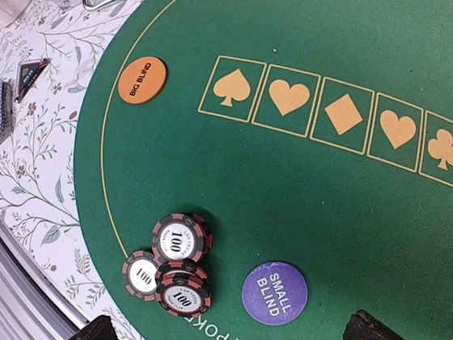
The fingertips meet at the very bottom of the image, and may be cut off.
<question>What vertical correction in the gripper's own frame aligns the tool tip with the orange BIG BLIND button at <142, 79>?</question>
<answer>up by 8.1 cm</answer>
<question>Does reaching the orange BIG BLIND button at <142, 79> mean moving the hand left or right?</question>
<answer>left</answer>
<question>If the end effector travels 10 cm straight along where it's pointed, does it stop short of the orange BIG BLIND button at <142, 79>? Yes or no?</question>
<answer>yes</answer>
